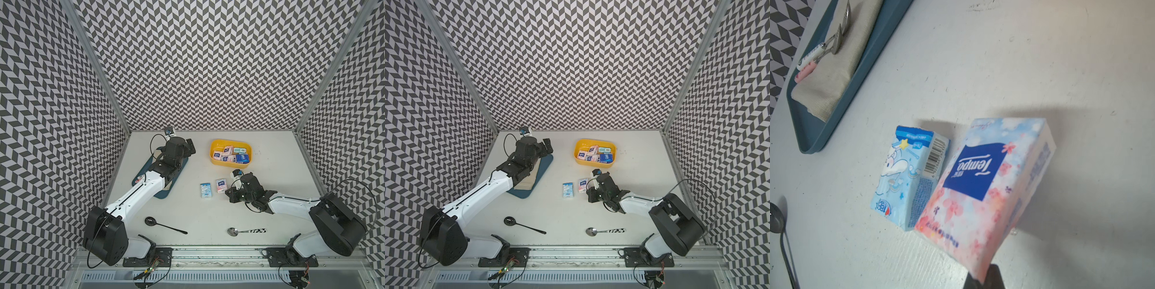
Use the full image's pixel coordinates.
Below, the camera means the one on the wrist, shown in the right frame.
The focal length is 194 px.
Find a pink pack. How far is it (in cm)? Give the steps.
Location: (983, 187)
Endpoints: (947, 253), (1025, 118)
Size in pixels = √((1025 − 947)² + (253 − 118)²) = 156 px
True size ≈ 6.9 cm
Depth = focal length × true size ÷ size in pixels = 194 × 6.9 ÷ 156 = 8.6 cm
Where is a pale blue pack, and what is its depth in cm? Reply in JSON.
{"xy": [910, 176], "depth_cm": 14.6}
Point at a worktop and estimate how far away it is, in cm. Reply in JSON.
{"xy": [1100, 100], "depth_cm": 11.9}
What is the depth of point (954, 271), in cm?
14.5
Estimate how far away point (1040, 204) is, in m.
0.12
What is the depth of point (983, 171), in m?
0.09
